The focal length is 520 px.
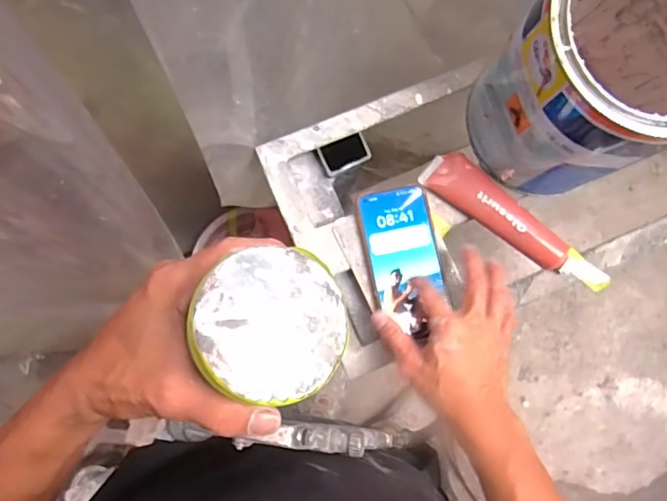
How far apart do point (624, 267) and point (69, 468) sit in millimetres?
1417

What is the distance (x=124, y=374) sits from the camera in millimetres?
281

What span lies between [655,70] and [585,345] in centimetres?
99.3

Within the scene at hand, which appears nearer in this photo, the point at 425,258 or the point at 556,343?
the point at 425,258

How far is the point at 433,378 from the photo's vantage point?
17.57 inches

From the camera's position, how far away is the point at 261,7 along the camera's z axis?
378 mm

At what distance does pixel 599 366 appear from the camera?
1.329m

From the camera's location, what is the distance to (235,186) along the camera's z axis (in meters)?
0.597

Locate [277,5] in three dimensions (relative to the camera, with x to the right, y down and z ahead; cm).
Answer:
(-4.4, -19.3, 40.9)

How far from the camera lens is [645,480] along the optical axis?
52.04 inches

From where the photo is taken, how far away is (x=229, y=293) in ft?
0.834

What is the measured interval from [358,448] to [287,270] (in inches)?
5.54

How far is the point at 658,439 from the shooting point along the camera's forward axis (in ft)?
4.369

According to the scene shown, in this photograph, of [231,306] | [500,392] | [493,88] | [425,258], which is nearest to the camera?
[231,306]

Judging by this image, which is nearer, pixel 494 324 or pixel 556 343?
pixel 494 324

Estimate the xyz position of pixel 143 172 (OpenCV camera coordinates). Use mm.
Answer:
(-352, -144, 959)

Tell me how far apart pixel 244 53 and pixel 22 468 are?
31.2 centimetres

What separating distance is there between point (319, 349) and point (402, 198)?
0.309 metres

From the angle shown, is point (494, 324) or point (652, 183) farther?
point (652, 183)

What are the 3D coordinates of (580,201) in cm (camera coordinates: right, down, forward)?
(67.5, -13.4, 141.7)

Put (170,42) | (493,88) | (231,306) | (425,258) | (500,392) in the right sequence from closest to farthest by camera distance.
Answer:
(231,306) < (170,42) < (500,392) < (493,88) < (425,258)

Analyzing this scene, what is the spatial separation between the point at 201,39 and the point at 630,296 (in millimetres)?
1391

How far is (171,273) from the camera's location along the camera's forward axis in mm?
289
